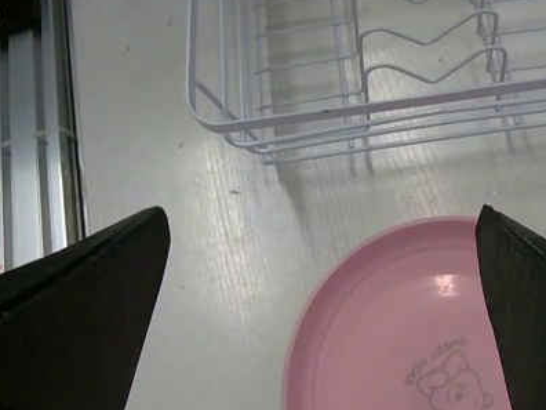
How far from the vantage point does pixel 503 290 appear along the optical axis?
0.12 metres

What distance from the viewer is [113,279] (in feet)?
0.40

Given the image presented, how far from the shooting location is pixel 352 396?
327mm

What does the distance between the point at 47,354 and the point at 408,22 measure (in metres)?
0.37

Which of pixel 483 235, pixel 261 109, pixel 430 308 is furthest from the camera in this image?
pixel 261 109

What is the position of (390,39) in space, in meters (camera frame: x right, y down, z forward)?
(0.090, -0.127, 0.400)

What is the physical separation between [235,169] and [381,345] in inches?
6.24

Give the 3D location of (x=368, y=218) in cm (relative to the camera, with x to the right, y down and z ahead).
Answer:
(6.5, 0.9, 36.2)

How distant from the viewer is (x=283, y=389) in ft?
1.05

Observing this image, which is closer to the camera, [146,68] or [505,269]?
[505,269]

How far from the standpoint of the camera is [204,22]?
0.44 metres

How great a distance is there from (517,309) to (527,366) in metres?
0.01

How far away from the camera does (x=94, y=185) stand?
0.42 m

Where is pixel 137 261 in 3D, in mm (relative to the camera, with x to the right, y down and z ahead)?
(-32, 13, 135)

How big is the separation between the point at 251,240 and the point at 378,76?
0.15 meters

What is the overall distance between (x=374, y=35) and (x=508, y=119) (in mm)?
121

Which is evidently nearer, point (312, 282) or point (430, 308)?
point (430, 308)

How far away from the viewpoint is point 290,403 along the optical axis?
12.60 inches

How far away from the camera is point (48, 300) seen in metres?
0.10

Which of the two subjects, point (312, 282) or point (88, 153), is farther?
point (88, 153)

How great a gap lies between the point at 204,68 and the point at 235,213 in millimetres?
124

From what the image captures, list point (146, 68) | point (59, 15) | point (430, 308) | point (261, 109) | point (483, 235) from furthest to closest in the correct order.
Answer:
1. point (59, 15)
2. point (146, 68)
3. point (261, 109)
4. point (430, 308)
5. point (483, 235)

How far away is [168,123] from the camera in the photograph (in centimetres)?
42.0
